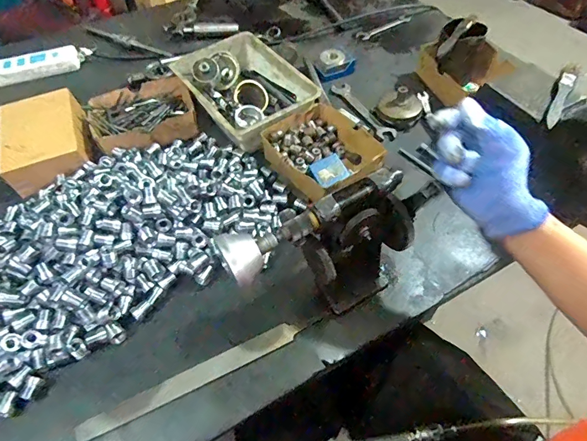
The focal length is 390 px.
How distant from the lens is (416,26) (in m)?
0.877

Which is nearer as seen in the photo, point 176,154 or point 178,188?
point 178,188

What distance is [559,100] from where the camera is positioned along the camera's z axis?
1.790 feet

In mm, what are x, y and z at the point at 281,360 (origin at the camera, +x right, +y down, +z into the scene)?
(-15, 166, 457)

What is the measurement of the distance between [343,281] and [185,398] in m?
0.234

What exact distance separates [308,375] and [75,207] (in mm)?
378

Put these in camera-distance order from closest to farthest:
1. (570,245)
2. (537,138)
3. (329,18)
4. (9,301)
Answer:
(570,245) → (9,301) → (537,138) → (329,18)

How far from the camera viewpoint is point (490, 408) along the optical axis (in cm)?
51.9

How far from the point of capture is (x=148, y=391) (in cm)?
44.2

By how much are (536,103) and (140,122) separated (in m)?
0.628

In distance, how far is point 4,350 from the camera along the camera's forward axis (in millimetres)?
448

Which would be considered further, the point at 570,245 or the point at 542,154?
the point at 542,154

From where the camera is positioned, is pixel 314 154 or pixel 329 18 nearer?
pixel 314 154

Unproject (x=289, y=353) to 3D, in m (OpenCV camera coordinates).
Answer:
(-0.004, 0.158, 0.459)

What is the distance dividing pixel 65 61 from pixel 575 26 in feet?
8.229

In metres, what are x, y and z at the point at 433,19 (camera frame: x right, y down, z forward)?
(0.321, -0.462, 0.887)

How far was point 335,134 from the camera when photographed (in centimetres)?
64.7

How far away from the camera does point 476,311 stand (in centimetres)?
111.6

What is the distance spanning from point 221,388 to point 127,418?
105 millimetres

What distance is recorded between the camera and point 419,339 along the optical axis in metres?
0.578

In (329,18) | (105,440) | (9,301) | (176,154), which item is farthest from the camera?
(329,18)

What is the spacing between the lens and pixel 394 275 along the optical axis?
0.514 metres

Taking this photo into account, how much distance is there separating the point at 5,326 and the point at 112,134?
0.334 m
